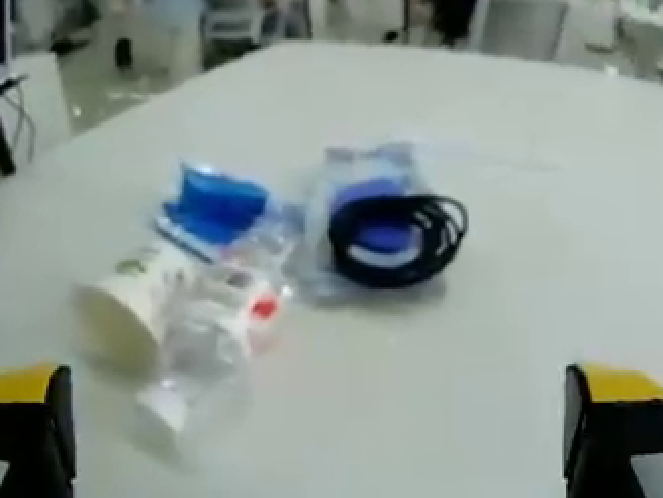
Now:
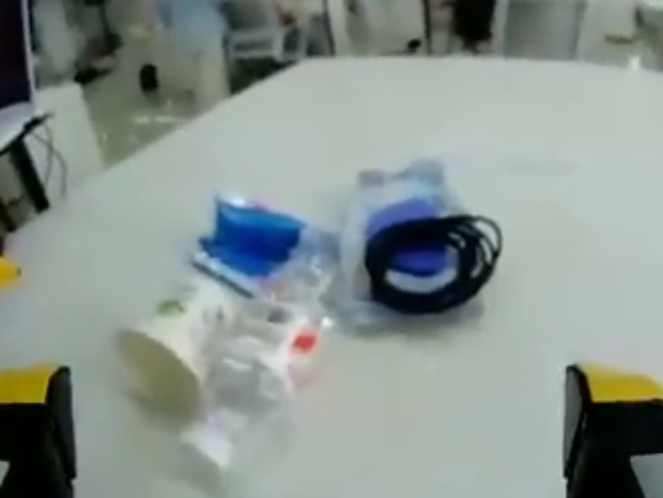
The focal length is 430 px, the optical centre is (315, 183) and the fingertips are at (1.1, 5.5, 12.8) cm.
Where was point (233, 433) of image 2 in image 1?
[188, 396]
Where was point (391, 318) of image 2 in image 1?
[352, 291]
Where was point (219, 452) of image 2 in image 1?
[174, 415]
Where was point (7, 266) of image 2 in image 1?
out of view
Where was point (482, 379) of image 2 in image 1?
[444, 357]
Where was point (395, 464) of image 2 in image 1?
[353, 436]
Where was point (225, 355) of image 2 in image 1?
[184, 317]
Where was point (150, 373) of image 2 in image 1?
[107, 331]
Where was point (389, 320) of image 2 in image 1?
[350, 293]
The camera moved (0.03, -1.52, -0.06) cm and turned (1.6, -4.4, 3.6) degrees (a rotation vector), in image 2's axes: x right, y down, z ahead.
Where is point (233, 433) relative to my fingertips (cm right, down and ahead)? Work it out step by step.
Match in image 1: (188, 396)
Lens distortion: too large to triangulate
Estimated depth ≈ 24.1 cm
Right of the camera ≈ -5.4 cm
Down from the camera ≈ 16.2 cm
From the fingertips = (right, down, depth) − fingertips = (-5.4, 16.2, 24.1) − (1.1, 5.5, 12.8) = (-6.5, 10.7, 11.3) cm
Between the fingers? no
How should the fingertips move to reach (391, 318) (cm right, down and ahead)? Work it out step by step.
Match in image 1: (352, 291)
Lens distortion: too large to triangulate
Estimated depth ≈ 30.6 cm
Right of the camera ≈ 5.6 cm
Down from the camera ≈ 10.1 cm
From the fingertips = (right, down, depth) − fingertips = (5.6, 10.1, 30.6) − (1.1, 5.5, 12.8) = (4.5, 4.6, 17.8) cm
Between the fingers? no
